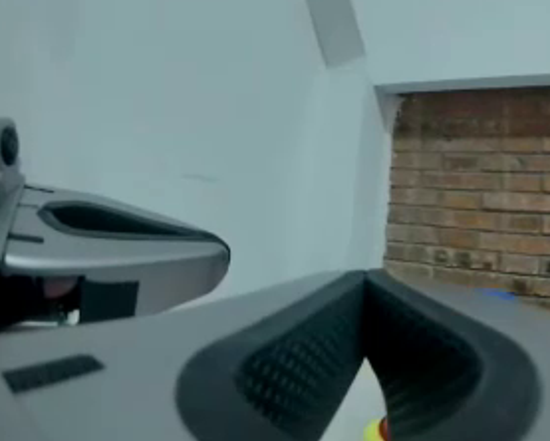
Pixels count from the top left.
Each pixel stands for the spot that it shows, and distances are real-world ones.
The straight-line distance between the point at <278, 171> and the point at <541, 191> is 29 inches.
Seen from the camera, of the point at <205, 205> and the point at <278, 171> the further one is the point at <278, 171>.
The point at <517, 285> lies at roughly 27 inches from the camera.
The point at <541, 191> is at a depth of 25 inches.
